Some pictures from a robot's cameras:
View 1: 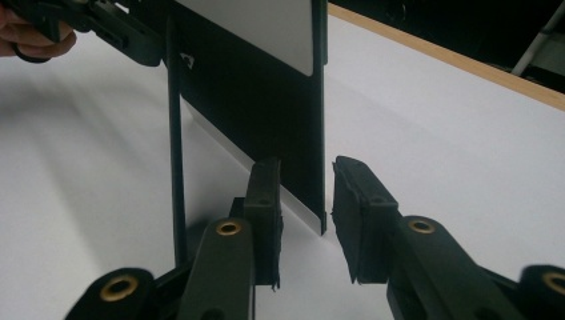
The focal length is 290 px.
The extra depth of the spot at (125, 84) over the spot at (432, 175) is 6.1cm.
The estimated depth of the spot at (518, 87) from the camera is 37.2cm.
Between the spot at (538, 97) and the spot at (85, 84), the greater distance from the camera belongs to the spot at (538, 97).
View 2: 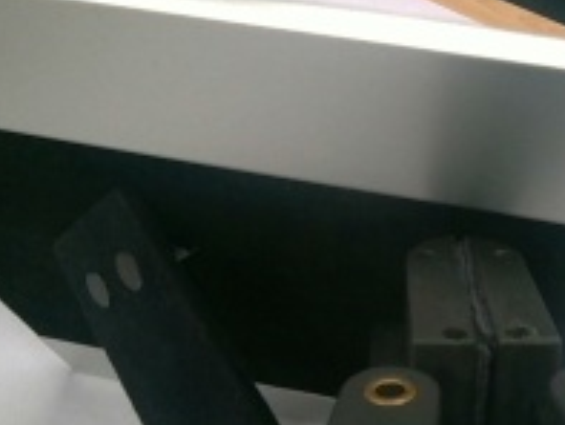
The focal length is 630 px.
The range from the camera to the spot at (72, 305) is 17.8cm.
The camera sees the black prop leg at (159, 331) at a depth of 12.9cm.
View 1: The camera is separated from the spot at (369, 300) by 16.3cm.
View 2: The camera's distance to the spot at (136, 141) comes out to 12.3cm.
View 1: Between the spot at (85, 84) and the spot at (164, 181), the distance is 16.3cm.
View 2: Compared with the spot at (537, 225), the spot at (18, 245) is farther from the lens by 6.9cm.
